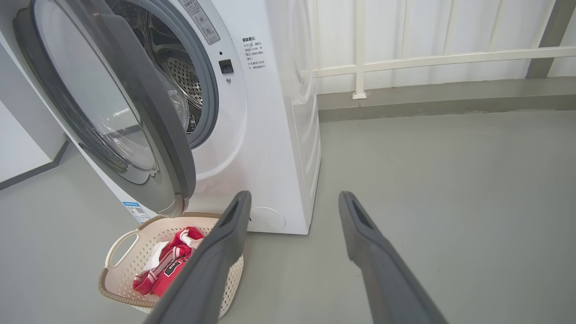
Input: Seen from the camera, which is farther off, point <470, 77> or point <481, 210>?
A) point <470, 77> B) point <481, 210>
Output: A
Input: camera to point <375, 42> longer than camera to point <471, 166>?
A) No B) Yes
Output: B
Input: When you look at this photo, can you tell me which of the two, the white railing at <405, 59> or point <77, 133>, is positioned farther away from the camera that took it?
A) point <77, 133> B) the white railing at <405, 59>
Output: B
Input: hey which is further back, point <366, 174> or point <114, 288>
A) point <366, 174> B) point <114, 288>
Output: A
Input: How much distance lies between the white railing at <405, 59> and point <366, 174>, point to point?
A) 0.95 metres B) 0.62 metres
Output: B
